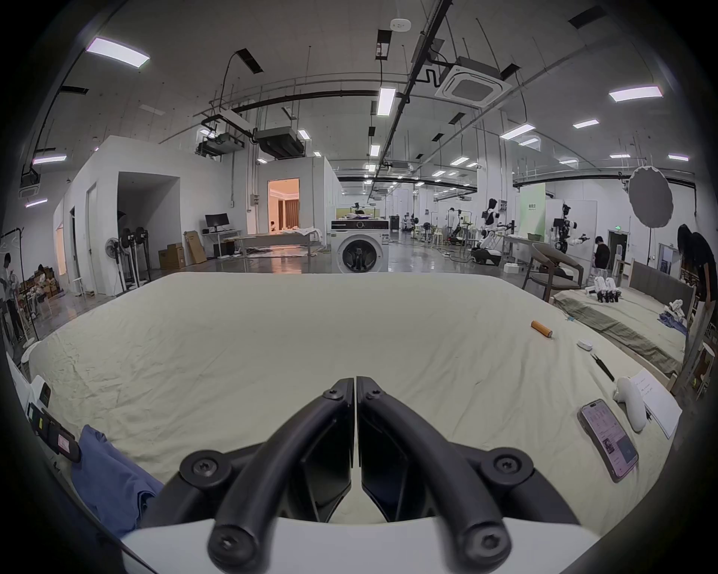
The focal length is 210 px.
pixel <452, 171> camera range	7370 millimeters
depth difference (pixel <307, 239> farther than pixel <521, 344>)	1630 millimeters
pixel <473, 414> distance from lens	248 millimeters
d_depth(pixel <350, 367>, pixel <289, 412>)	104 millimeters
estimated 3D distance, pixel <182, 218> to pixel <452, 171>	9507 millimeters
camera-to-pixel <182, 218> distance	4031 millimeters
